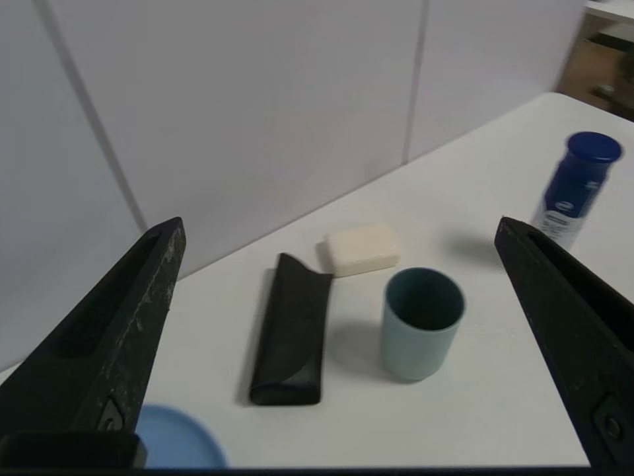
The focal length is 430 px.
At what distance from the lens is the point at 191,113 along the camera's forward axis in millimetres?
431

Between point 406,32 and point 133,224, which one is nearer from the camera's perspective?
point 133,224

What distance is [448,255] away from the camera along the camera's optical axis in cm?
55.8

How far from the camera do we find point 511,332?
1.551 ft

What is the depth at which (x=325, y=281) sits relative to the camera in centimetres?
51.4

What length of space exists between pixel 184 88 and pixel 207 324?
0.868ft

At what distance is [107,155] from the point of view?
0.404 meters

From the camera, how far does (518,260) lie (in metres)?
0.113

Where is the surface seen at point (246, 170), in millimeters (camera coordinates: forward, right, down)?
(516, -85, -81)

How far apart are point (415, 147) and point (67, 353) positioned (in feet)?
2.196

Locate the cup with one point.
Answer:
(421, 322)

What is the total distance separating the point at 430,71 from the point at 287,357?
44.6cm

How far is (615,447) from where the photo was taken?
3.06 inches

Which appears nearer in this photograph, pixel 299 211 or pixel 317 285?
pixel 317 285

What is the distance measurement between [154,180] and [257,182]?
0.132m

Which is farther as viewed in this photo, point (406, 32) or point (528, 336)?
point (406, 32)

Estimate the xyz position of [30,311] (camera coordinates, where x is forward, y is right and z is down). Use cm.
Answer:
(44.8, -31.0, 7.9)

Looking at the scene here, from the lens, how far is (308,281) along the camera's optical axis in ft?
1.642
